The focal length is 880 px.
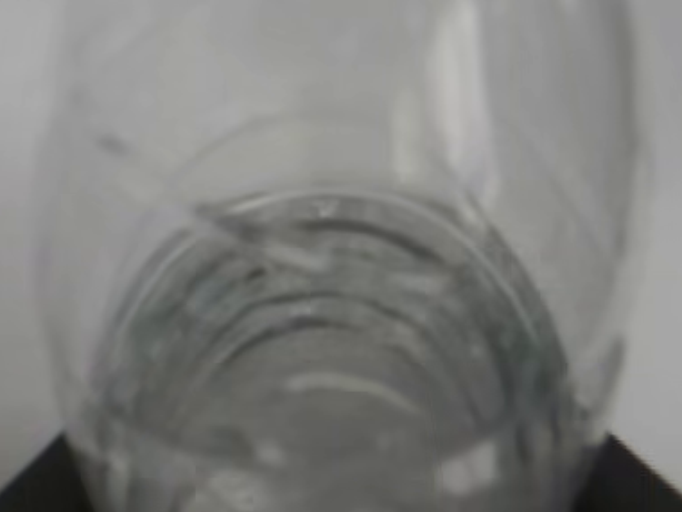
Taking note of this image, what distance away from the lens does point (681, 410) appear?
196 mm

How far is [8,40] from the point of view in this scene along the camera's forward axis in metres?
0.28

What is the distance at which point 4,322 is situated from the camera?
21.1 centimetres

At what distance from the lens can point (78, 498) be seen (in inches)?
3.52

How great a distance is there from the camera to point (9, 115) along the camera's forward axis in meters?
0.26

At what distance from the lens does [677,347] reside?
0.21 meters
